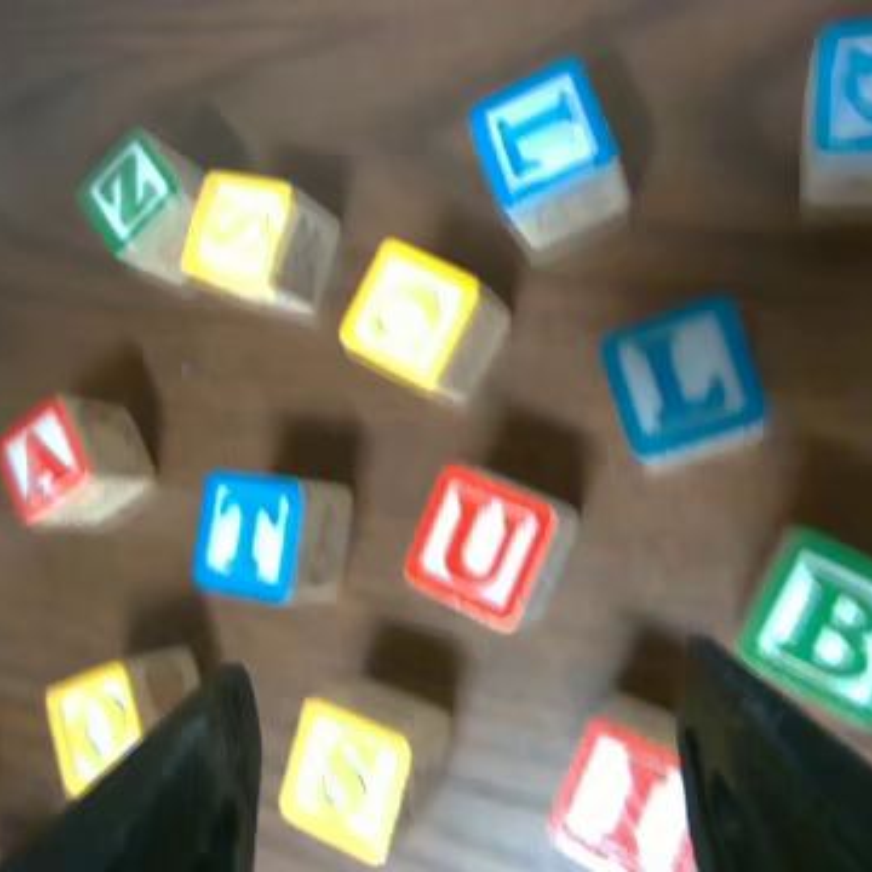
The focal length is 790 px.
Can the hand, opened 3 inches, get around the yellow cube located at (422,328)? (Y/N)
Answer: Y
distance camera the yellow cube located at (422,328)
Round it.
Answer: 8 inches
